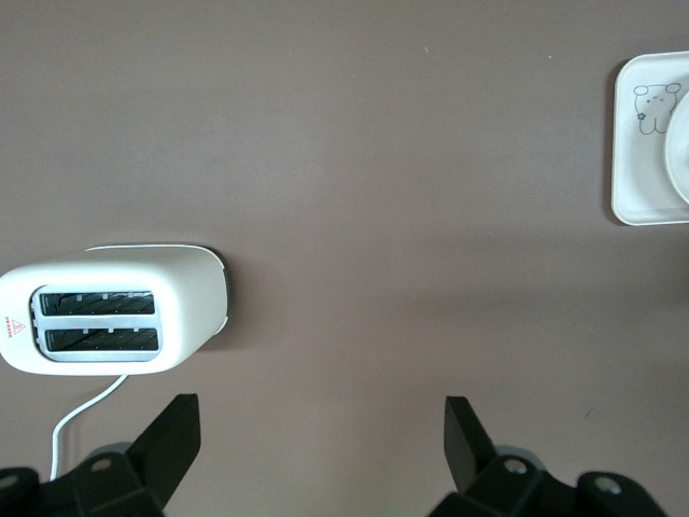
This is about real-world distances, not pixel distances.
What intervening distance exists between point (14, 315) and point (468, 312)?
56.4cm

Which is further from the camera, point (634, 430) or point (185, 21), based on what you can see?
point (634, 430)

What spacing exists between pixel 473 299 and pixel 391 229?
0.514 ft

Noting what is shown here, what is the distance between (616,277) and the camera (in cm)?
59.2

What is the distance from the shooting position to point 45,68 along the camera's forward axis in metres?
0.57

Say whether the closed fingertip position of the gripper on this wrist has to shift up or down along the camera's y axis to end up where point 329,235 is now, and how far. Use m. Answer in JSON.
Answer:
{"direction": "up", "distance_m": 0.102}

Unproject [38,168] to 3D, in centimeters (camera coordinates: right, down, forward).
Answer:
(-44.2, -13.5, 59.0)

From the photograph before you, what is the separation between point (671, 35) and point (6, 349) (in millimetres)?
898

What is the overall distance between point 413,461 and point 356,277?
0.30 meters

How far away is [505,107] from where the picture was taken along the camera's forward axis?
560 millimetres

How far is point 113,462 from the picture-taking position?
4.14 inches

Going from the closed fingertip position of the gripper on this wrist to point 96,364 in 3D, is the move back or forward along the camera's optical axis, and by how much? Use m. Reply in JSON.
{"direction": "forward", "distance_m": 0.304}

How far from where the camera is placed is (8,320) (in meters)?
0.46

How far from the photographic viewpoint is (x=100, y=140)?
0.58 meters

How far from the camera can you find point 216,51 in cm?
55.9

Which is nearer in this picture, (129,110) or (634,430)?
(129,110)

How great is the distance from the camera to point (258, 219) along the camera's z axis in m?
0.59

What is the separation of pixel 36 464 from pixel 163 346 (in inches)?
16.93

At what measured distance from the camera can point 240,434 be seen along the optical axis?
64.7 cm

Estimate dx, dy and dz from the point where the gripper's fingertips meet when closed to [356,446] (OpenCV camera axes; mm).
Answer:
(24, 222, 480)

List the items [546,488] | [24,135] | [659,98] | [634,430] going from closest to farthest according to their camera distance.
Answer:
[546,488] → [659,98] → [24,135] → [634,430]

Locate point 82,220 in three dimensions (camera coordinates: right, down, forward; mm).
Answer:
(-385, -62, 600)

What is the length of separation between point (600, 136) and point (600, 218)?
0.11 meters

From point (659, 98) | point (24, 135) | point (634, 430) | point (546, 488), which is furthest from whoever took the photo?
point (634, 430)

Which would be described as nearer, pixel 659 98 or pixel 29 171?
pixel 659 98

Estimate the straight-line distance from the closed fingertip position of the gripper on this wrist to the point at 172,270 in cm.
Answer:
35.4

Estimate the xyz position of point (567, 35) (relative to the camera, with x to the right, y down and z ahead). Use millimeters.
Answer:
(289, -300, 544)
